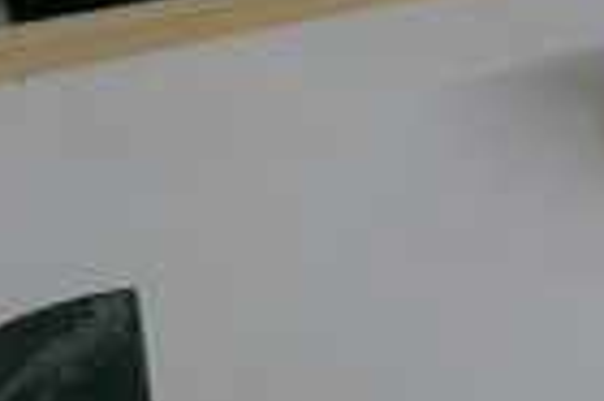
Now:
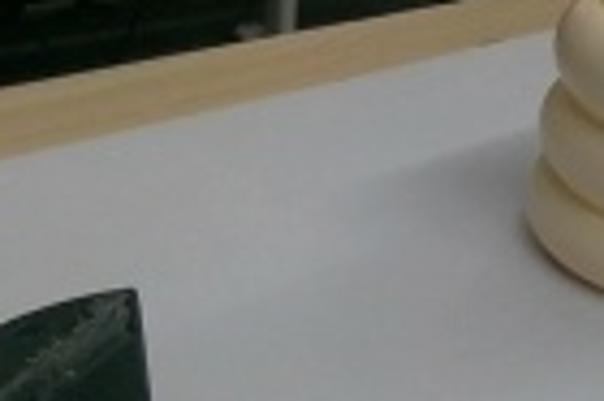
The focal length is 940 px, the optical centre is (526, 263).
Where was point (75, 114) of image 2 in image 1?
[176, 31]
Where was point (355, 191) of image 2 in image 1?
[449, 93]
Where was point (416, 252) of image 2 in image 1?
[510, 147]
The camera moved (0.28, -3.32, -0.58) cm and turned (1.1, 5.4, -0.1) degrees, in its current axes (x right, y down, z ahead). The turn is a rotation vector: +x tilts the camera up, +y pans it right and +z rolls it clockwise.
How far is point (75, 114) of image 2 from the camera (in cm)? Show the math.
In image 1: (176, 31)
Lens distortion: small
Corrected for the turn = (176, 31) rotated by (-1.1, -5.4, 0.1) degrees = (73, 40)
Shift in y = 40 - 114 = -74 px
Pixels from centre = 40 - 263 = -223 px
Depth = (focal length · move down - pixels from centre · move ahead) / shift = (940 · (-3.32) - (-223) · (-0.58)) / (-74) = (-3120.8 - 129.34) / (-74) = -3250.14 / (-74) = 43.9 cm
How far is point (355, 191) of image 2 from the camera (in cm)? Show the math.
In image 1: (449, 93)
Lens distortion: small
Corrected for the turn = (449, 93) rotated by (-1.1, -5.4, 0.1) degrees = (360, 109)
Shift in y = 109 - 191 = -82 px
Pixels from centre = 109 - 263 = -154 px
Depth = (focal length · move down - pixels from centre · move ahead) / shift = (940 · (-3.32) - (-154) · (-0.58)) / (-82) = (-3120.8 - 89.32) / (-82) = -3210.12 / (-82) = 39.1 cm
